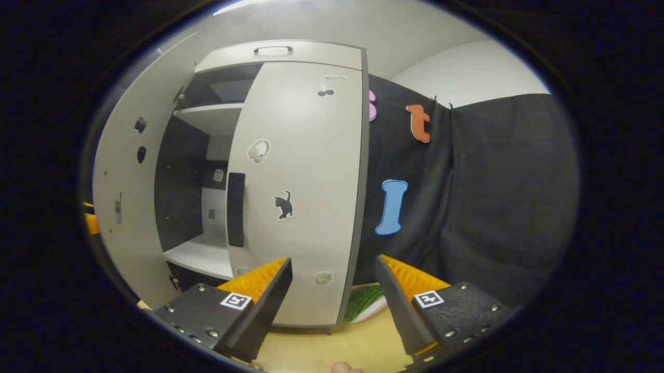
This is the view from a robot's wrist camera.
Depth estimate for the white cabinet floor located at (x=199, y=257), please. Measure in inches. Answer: Looks like 12.9 in.
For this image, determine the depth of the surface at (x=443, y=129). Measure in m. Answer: Close to 0.844 m.
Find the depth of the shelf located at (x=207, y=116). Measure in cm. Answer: Around 31.7 cm.
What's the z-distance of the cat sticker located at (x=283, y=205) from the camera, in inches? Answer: Roughly 10.8 in from the viewpoint.
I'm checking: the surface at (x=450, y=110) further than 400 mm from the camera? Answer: yes
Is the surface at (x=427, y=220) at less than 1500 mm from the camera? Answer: yes
